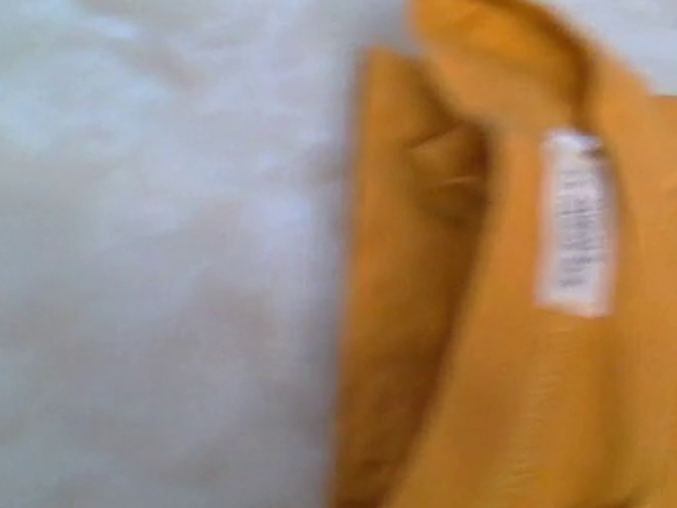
**Question:** What's farther from the viewpoint: the spot at (527, 35) or the spot at (631, 346)?
**Answer:** spot at (527, 35)

**Question:** Estimate the camera's range to the spot at (356, 498). Use mm. Leave out the unit.
**Answer:** 197

**Question:** The spot at (76, 192) to the spot at (631, 346), how far? Use mm. Leave out the unit.
**Answer:** 160

**Question:** Camera-to-spot at (570, 269) range? Use mm. Leave out the unit.
**Answer:** 179

**Question:** Which lies at the greater depth: the spot at (572, 385) or the spot at (261, 358)?
**Answer:** spot at (261, 358)

**Question:** From the camera, how far is the spot at (76, 192)? Use mm. Leave out the unit.
**Answer:** 238

**Question:** The spot at (356, 498) from the spot at (527, 35), distance? Use mm. Leave out the unit.
**Answer:** 137

